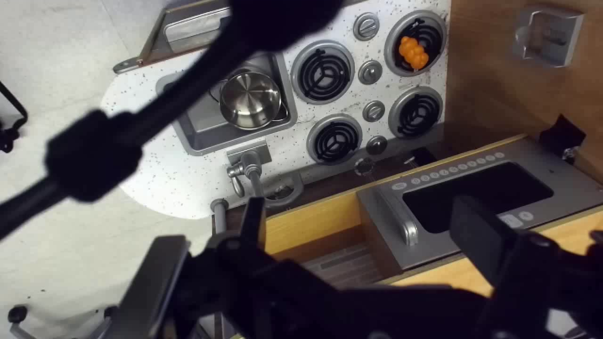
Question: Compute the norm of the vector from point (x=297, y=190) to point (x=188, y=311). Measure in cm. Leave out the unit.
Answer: 71

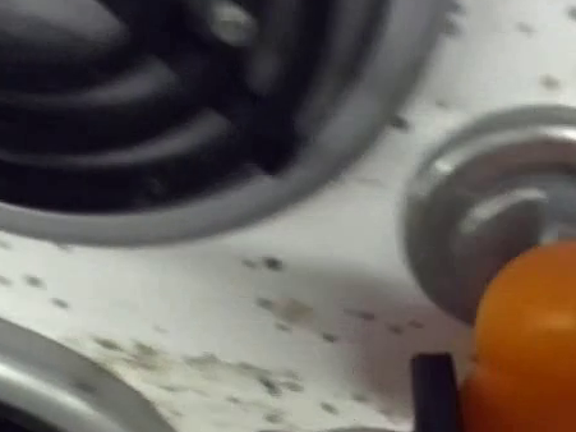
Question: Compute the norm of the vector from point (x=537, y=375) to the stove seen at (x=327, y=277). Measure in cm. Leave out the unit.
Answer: 6

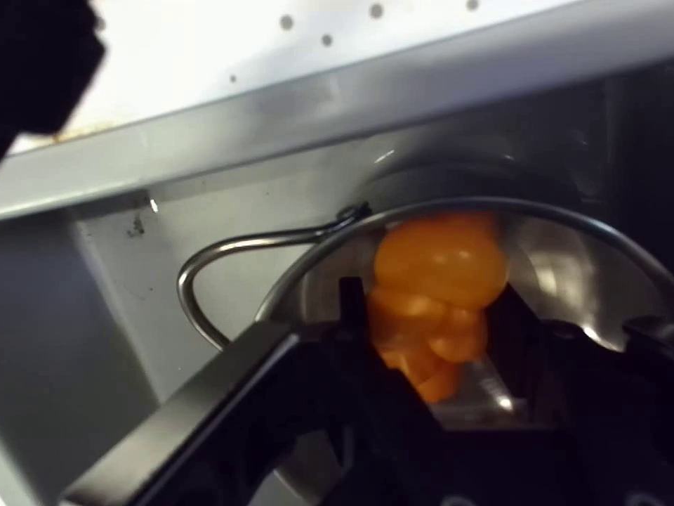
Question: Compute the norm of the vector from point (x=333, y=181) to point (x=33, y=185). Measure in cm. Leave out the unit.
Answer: 10

